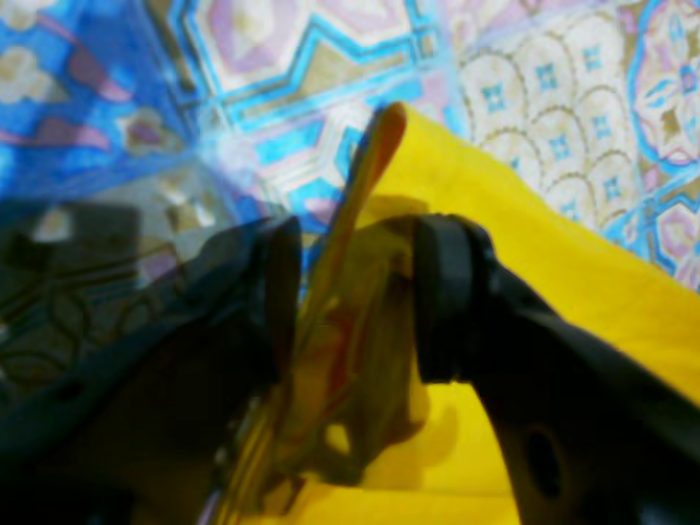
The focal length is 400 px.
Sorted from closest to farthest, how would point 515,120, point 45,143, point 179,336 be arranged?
point 179,336
point 45,143
point 515,120

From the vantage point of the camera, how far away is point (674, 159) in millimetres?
189

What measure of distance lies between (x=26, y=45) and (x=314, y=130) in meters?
0.069

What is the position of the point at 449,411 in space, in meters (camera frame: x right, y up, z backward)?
(0.036, -0.054, -0.140)

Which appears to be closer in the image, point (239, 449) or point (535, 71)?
point (239, 449)

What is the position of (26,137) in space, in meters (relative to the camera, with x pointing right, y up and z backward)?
(-0.075, 0.029, -0.096)

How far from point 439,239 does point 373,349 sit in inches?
1.81

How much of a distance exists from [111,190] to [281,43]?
2.40 inches

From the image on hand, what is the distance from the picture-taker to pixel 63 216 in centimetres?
10.1

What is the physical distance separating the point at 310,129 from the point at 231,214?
0.035 meters

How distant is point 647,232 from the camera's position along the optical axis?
18.8cm

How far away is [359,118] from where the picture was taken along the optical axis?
0.125 meters

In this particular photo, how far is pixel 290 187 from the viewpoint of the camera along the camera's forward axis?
0.120m

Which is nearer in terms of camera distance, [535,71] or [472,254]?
[472,254]

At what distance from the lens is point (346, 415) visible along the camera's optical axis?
0.120m

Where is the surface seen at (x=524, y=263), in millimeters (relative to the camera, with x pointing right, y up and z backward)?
(63, 0, -138)

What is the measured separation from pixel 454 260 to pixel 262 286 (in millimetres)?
43

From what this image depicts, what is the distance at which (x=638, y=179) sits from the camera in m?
0.181

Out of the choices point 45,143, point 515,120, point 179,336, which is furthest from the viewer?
point 515,120

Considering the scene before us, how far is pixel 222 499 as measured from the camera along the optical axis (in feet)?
0.357

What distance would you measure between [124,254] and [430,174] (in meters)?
0.087

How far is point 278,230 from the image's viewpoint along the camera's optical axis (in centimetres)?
9.9

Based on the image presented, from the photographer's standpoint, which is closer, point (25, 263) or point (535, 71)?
point (25, 263)
